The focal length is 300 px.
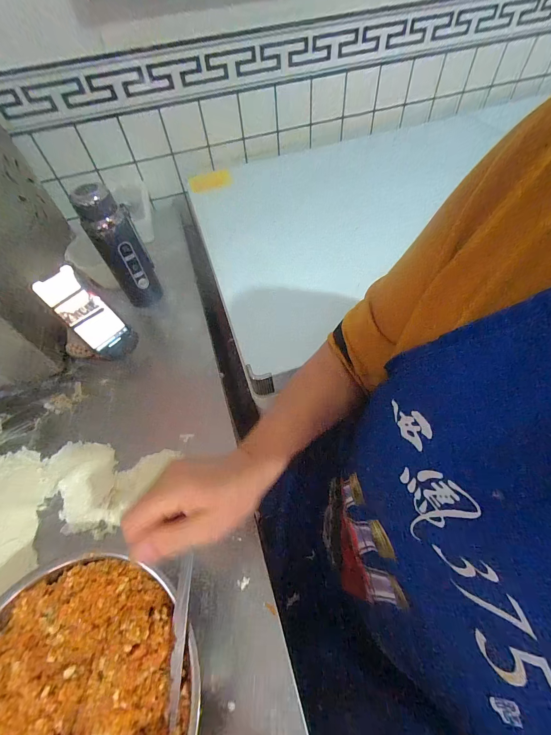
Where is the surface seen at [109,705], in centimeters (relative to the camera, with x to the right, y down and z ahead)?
(-13.3, 27.1, 24.3)

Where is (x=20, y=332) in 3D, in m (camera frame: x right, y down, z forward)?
(-0.400, -0.056, 0.476)

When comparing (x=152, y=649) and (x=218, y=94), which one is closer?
(x=152, y=649)

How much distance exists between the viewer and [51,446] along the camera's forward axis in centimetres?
48.2

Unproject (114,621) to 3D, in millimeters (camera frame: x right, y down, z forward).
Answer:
(-146, 231, 275)

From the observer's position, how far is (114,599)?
0.289 meters

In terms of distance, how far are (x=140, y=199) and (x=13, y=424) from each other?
622 millimetres

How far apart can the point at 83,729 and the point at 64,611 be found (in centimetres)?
8.9

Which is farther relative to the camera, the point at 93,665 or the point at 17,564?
the point at 17,564

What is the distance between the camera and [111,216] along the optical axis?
0.508 metres

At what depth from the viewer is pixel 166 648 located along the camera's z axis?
10.60 inches

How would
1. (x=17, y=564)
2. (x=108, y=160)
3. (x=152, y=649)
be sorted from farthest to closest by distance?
(x=108, y=160), (x=17, y=564), (x=152, y=649)

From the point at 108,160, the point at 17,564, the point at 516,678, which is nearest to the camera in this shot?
the point at 516,678

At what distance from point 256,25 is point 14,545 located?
97.2 centimetres

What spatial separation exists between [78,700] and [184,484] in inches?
8.04

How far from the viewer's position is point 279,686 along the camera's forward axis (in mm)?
312

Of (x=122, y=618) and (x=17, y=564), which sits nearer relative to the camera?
(x=122, y=618)

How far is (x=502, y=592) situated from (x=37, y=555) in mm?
500

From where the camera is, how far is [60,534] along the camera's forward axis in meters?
0.404

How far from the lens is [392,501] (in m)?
0.231

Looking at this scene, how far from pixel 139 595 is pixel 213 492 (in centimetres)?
14.1

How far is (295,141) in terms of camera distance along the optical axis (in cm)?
86.7

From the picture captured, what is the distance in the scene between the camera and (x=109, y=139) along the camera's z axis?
77.0cm
